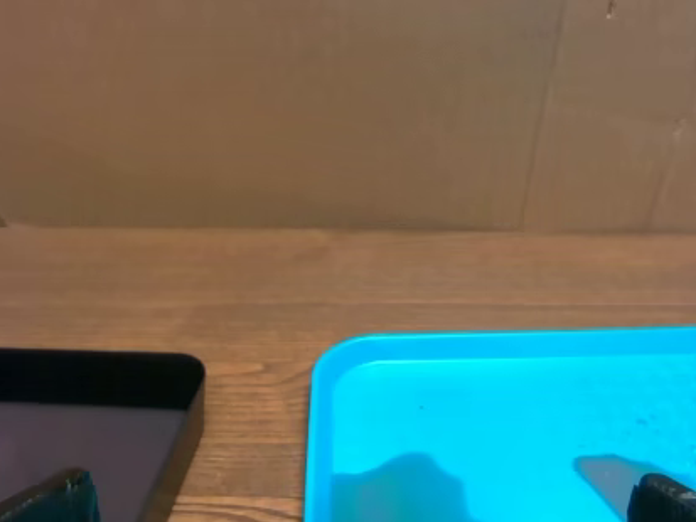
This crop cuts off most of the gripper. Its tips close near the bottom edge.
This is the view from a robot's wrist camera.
Operator: Along the approach axis only, how far from the fingertips to the tray at pixel column 465, row 421?
Robot: 8.2 inches.
Operator: Find the left/right offset of the tray at pixel column 465, row 421 relative to the tips of the gripper.
Robot: Right: 2.5 inches.
